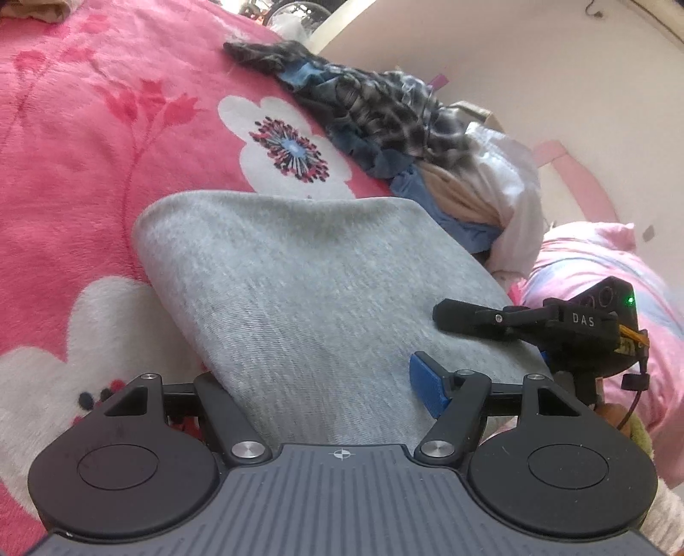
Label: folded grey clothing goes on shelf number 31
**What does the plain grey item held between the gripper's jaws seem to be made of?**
Fabric

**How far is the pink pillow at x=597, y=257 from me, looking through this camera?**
Roughly 73.1 cm.

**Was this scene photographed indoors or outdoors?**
Indoors

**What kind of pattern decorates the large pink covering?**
It has a floral pattern with big white flowers.

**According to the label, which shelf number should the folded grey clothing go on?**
The folded grey clothing should go on shelf number 31.

